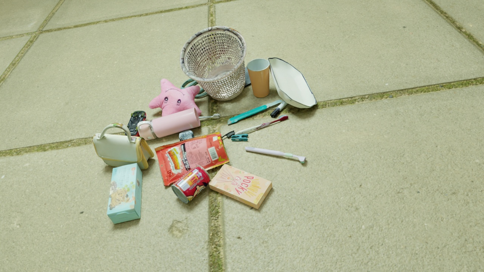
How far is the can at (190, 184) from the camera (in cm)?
96.0
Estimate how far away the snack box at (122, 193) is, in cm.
98.2
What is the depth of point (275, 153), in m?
1.020
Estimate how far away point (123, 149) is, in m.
1.003
